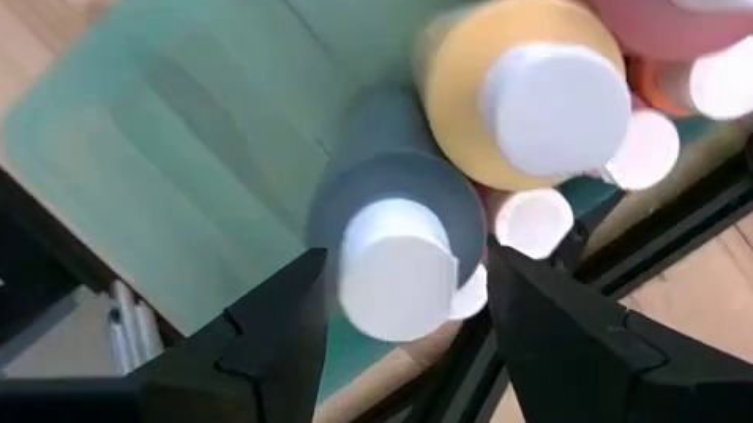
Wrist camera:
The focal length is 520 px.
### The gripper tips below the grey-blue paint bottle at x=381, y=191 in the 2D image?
Yep

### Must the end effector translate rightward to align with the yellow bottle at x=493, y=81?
Yep

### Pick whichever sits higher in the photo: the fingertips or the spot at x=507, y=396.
The fingertips

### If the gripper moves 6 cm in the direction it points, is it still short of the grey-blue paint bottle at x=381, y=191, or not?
Nope

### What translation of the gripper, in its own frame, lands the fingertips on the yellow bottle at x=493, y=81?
Right: 1.5 cm, up: 3.8 cm, forward: 1.5 cm

